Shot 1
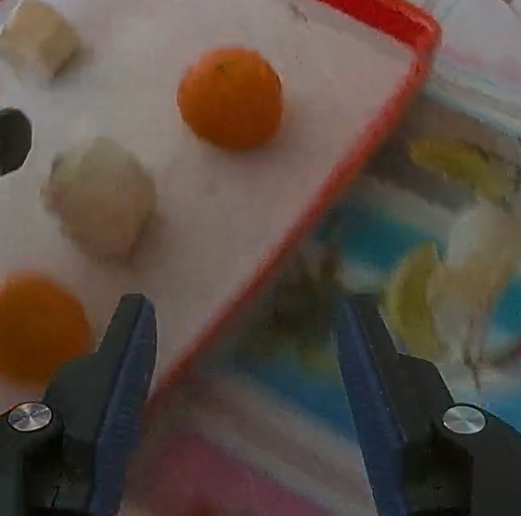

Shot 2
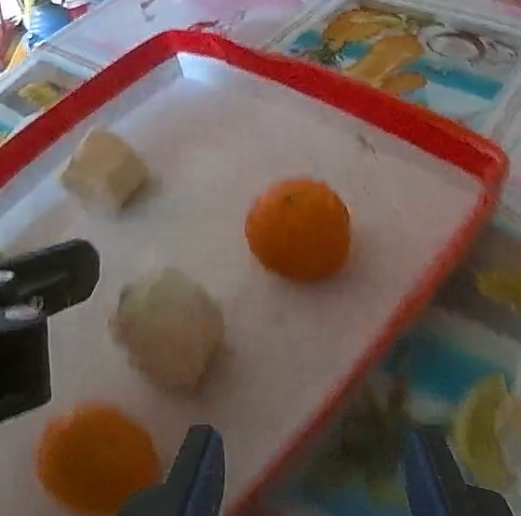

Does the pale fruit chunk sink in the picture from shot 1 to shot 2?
yes
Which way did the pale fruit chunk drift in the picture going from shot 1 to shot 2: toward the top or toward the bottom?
toward the bottom
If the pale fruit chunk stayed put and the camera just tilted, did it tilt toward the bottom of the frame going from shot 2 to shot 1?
yes
